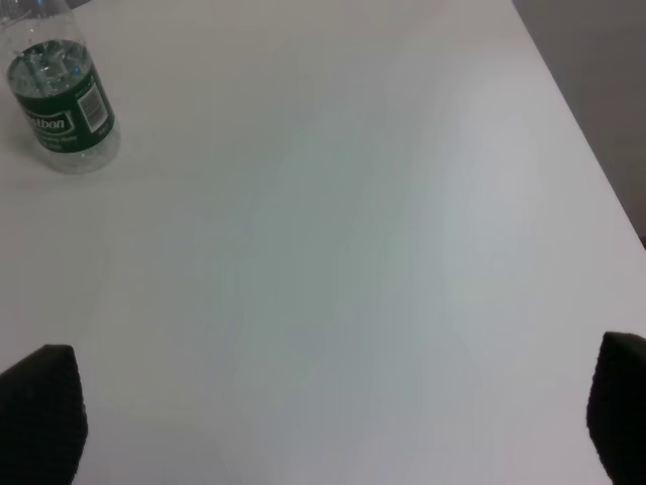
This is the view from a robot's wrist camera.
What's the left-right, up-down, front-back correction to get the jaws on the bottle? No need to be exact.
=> About 18 cm left, 3 cm up and 31 cm forward.
